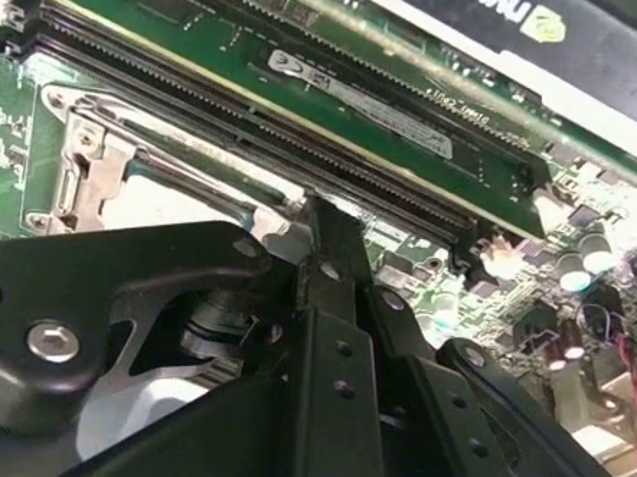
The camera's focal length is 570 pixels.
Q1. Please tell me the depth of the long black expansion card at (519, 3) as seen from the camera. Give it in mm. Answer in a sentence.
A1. The image puts the long black expansion card at (519, 3) at a depth of 66 millimeters.

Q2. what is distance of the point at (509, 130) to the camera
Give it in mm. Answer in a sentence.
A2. From the look of it, the point at (509, 130) is 154 millimeters from the camera.

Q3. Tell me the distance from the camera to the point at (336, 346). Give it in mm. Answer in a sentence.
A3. The camera sees the point at (336, 346) at a depth of 93 millimeters.

